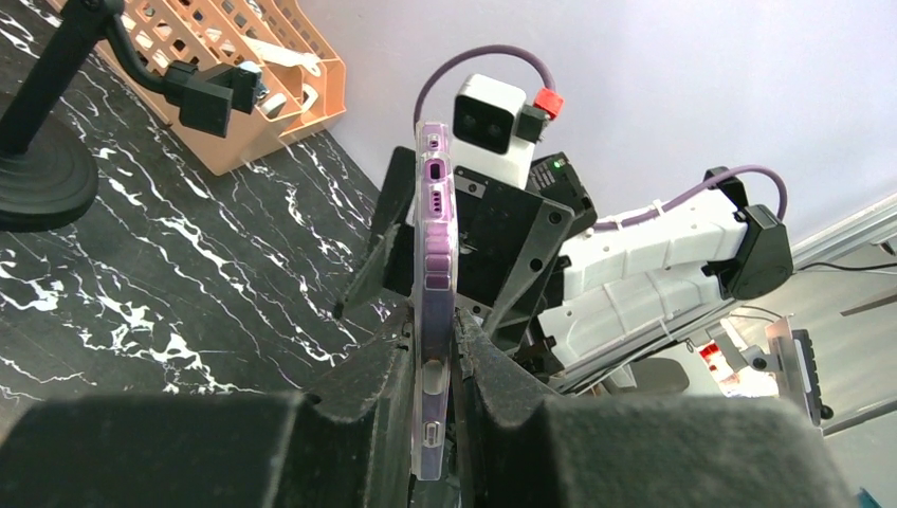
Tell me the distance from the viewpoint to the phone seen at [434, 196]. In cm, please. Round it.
The phone seen at [434, 196] sits about 13 centimetres away.

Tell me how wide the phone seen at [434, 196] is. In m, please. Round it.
0.01 metres, roughly.

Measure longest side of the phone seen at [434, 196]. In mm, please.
I'd say 111 millimetres.

